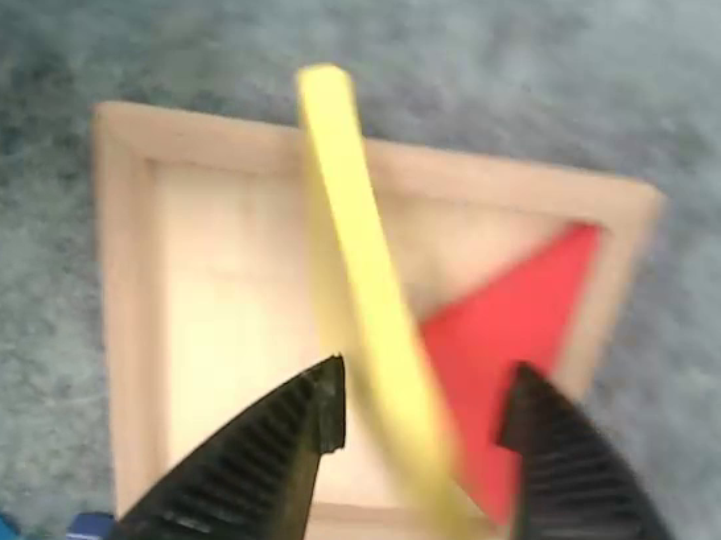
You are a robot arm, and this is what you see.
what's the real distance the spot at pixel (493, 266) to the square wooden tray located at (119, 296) About 0.088 metres
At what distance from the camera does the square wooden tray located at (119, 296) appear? About 0.140 metres
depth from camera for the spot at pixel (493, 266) About 0.145 metres
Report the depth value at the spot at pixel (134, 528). About 0.081 metres
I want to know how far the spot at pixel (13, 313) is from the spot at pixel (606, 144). About 0.148 metres
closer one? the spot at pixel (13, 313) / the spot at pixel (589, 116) The spot at pixel (589, 116)
